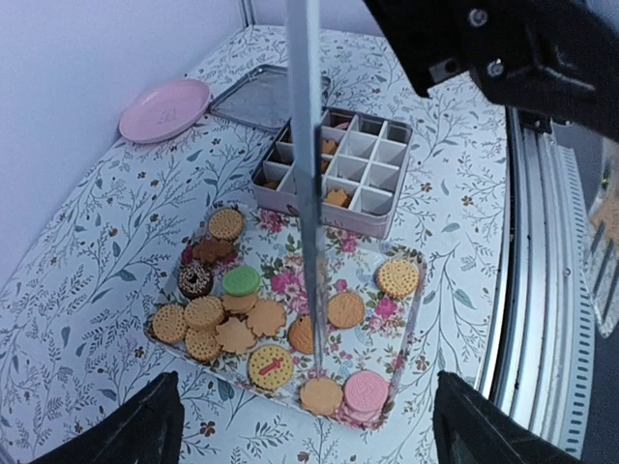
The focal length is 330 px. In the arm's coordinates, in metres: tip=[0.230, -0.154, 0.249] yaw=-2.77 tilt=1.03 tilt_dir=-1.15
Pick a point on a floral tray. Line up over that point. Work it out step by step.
Floral tray: pixel (377, 345)
Spot straight below the gripper: (327, 411)
Error right in the picture ≈ 0.054 m
Error up in the picture ≈ 0.068 m
Picture right, in the arm's axes = (cos(yaw), sin(yaw)) = (cos(-2.77), sin(-2.77)) = (-0.932, -0.363)
Picture up, in the arm's axes = (-sin(yaw), cos(yaw)) = (0.363, -0.932)
Move = error right × picture right + error up × picture up = 0.054 × (-0.932, -0.363) + 0.068 × (0.363, -0.932) = (-0.026, -0.083) m
New position = tip + move = (0.230, -0.154) + (-0.026, -0.083) = (0.204, -0.237) m
Distance to move = √((-0.026)² + (-0.083)²) = 0.087 m
Lined up before moving (within 0.02 m)? 0.087 ≥ 0.02, so no
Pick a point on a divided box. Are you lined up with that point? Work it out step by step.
Divided box: pixel (366, 166)
Spot straight below the gripper: (327, 411)
Error right in the picture ≈ 0.059 m
Error up in the picture ≈ 0.281 m
Picture right, in the arm's axes = (cos(yaw), sin(yaw)) = (cos(-2.77), sin(-2.77)) = (-0.932, -0.363)
Picture up, in the arm's axes = (-sin(yaw), cos(yaw)) = (0.363, -0.932)
Move = error right × picture right + error up × picture up = 0.059 × (-0.932, -0.363) + 0.281 × (0.363, -0.932) = (0.047, -0.283) m
New position = tip + move = (0.230, -0.154) + (0.047, -0.283) = (0.277, -0.437) m
Distance to move = √(0.047² + (-0.283)²) = 0.287 m
Lined up (within 0.02 m)? 0.287 ≥ 0.02, so no
